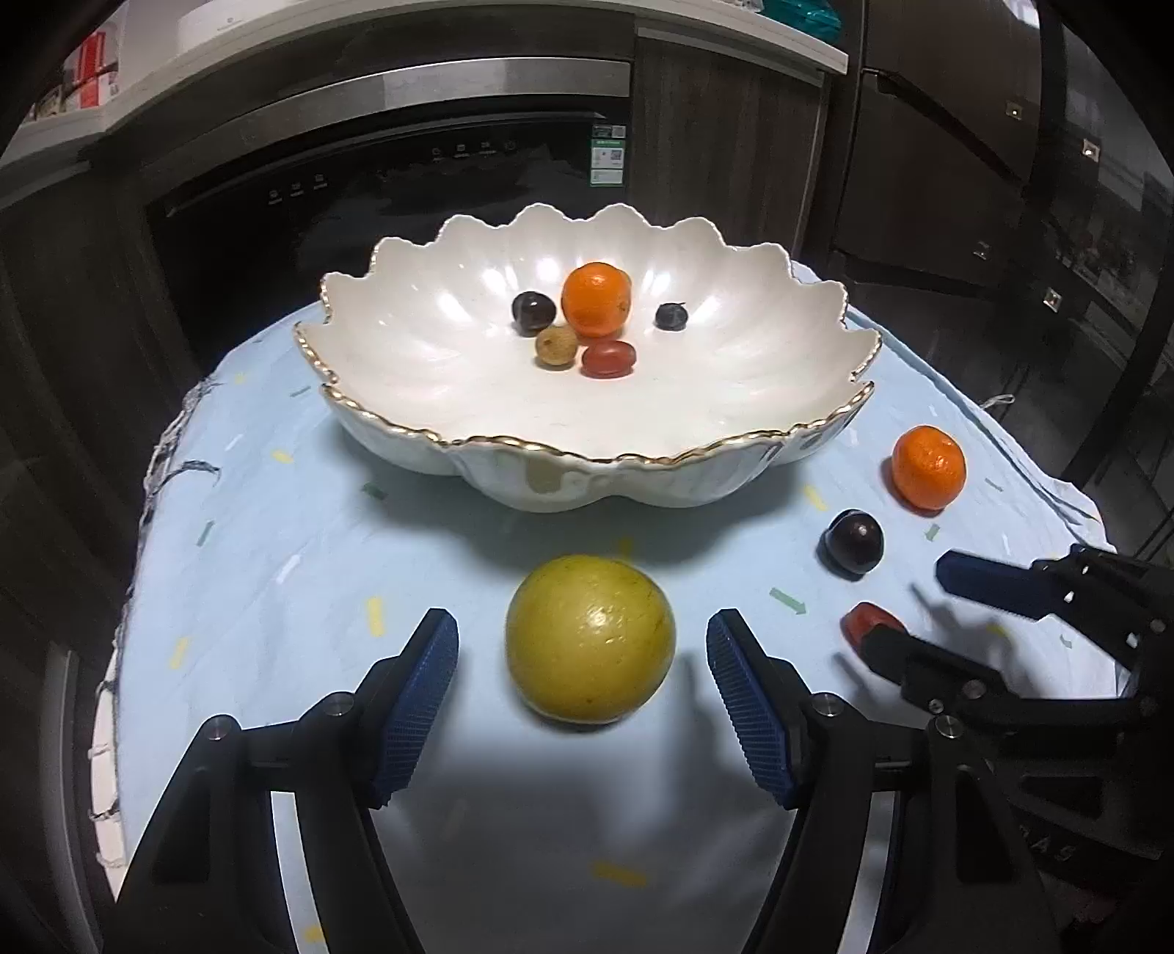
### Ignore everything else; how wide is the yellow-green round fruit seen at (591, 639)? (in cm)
4.4

